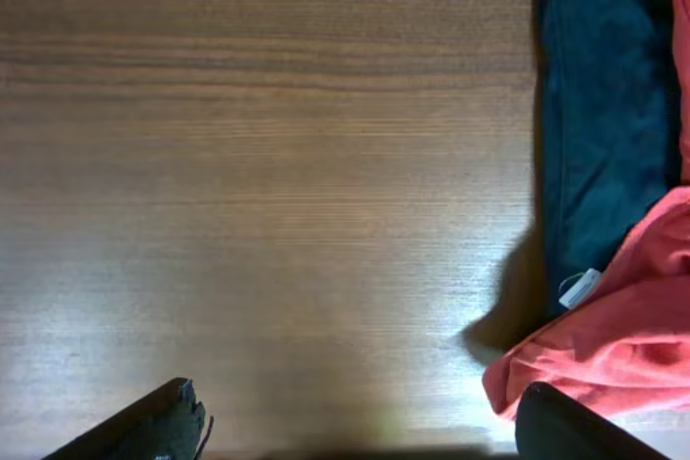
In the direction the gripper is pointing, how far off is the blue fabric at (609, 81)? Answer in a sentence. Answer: The forward offset of the blue fabric at (609, 81) from the gripper's fingertips along the gripper's pointing direction is 20.4 centimetres.
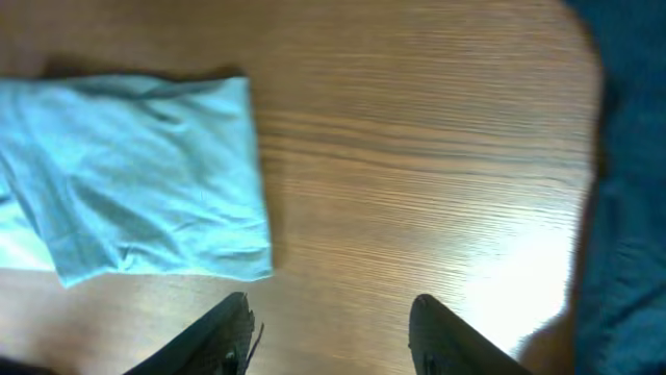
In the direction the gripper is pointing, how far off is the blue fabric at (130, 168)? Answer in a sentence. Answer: The forward offset of the blue fabric at (130, 168) from the gripper's fingertips along the gripper's pointing direction is 17.5 centimetres.
